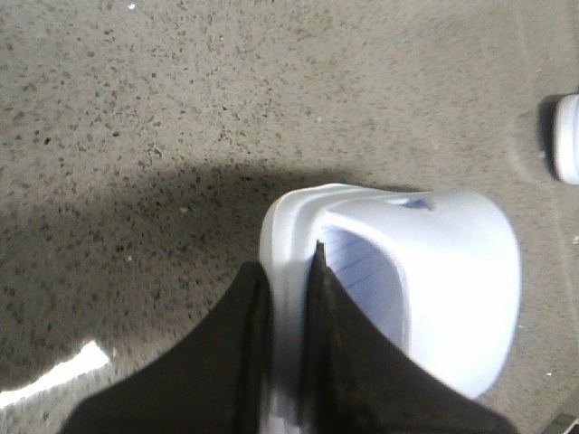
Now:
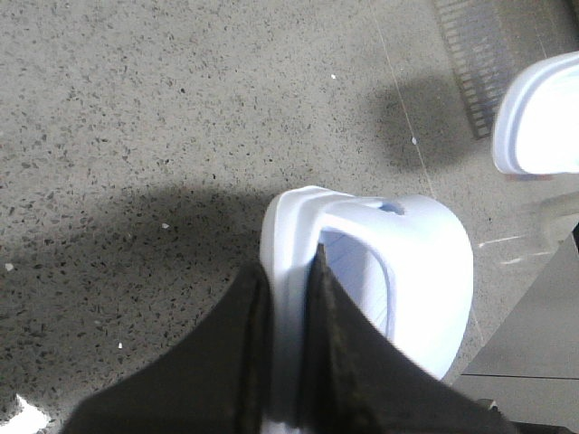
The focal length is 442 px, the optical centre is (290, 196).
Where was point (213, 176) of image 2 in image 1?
hidden
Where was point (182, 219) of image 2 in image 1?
hidden
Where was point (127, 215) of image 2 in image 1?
hidden
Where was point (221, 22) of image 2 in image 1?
[358, 38]
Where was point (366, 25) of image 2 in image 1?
[503, 22]
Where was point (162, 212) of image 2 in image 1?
hidden
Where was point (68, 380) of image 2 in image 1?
hidden
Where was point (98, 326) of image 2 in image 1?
hidden
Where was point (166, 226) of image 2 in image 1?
hidden
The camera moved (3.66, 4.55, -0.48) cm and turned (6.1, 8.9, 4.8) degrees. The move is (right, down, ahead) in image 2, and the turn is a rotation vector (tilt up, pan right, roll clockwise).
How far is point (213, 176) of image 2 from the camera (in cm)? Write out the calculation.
Match in image 1: hidden, so can't triangulate
Depth by eye ≈ 26.0 cm
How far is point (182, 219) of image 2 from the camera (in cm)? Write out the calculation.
Match in image 1: hidden, so can't triangulate
Depth by eye ≈ 23.8 cm
